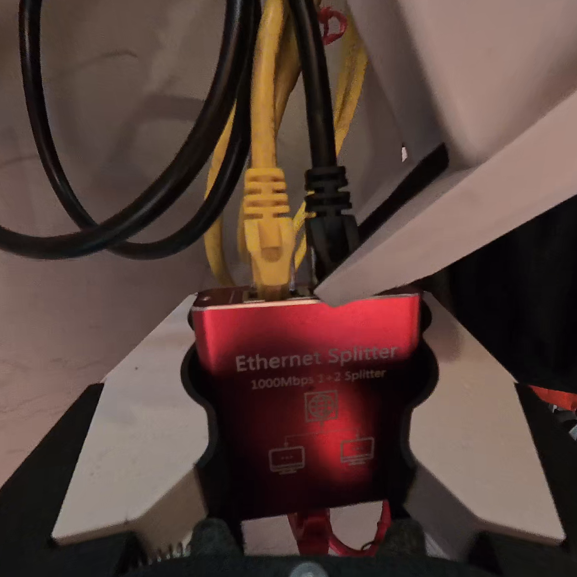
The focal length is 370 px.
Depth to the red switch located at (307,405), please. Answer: 9.2cm
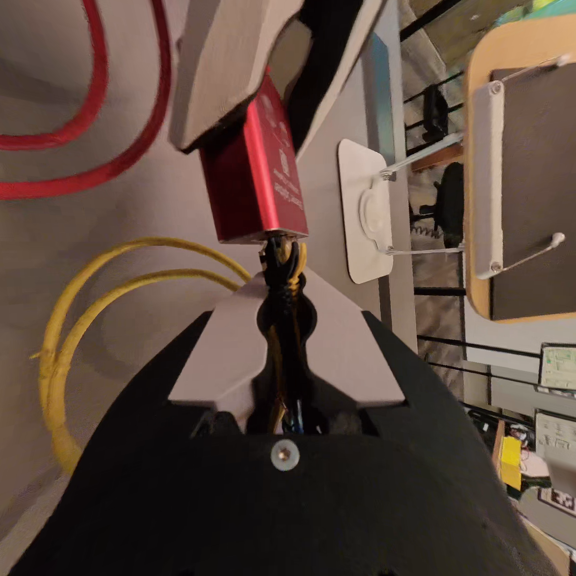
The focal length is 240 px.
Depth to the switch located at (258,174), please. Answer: 7.7cm
